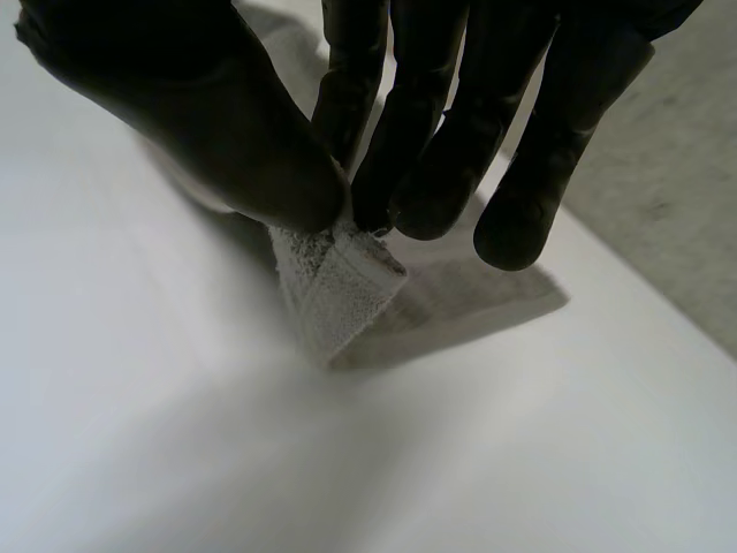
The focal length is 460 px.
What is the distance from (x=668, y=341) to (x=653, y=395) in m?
0.116

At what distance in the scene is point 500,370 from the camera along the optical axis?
1.059 ft

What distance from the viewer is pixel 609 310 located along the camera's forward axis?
0.455 m

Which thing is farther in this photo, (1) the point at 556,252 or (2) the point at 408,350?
(1) the point at 556,252

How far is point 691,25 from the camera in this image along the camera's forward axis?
48.8 cm

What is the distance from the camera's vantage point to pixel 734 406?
43.0 centimetres

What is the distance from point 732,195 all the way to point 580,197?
0.159m

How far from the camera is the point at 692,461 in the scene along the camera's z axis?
340 millimetres

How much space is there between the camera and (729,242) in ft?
1.633

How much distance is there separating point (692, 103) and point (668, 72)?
4.5 cm

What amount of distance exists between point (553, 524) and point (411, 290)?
17.0cm

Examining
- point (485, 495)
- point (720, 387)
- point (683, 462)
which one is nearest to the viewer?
point (485, 495)

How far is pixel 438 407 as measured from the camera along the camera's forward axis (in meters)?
0.277

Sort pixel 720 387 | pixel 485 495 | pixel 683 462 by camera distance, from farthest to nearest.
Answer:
pixel 720 387
pixel 683 462
pixel 485 495

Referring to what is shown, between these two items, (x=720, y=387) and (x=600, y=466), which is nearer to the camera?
(x=600, y=466)

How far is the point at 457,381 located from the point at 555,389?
0.088m

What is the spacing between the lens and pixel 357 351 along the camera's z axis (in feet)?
0.915

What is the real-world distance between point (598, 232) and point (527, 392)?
0.357 meters

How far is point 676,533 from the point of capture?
0.928ft

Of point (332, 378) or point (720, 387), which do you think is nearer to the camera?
point (332, 378)

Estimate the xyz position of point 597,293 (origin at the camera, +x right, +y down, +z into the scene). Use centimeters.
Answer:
(24.2, 2.1, 47.0)

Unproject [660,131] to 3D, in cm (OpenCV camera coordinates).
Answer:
(34.5, -16.4, 52.4)

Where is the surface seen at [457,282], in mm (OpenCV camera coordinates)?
(75, 8, 367)
